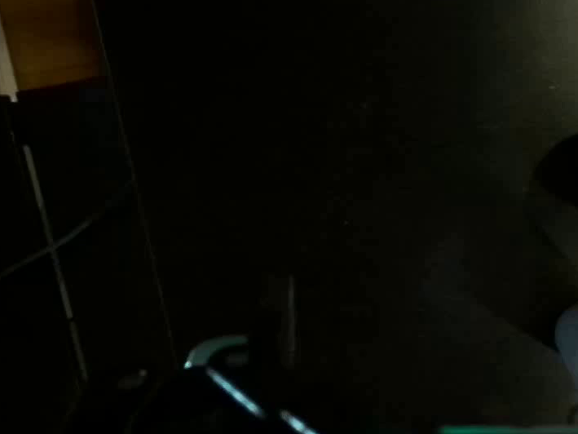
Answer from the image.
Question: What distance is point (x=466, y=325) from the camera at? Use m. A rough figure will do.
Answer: 0.54m

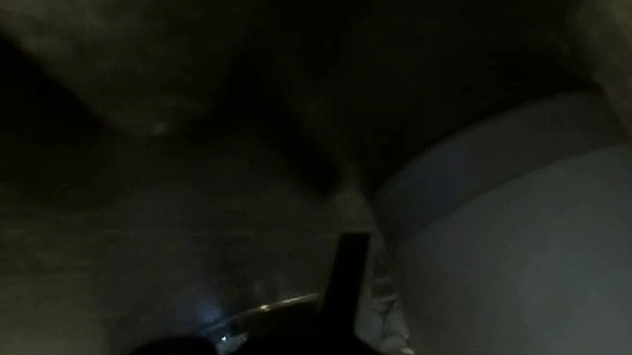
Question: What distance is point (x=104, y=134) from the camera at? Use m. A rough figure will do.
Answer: 0.09m

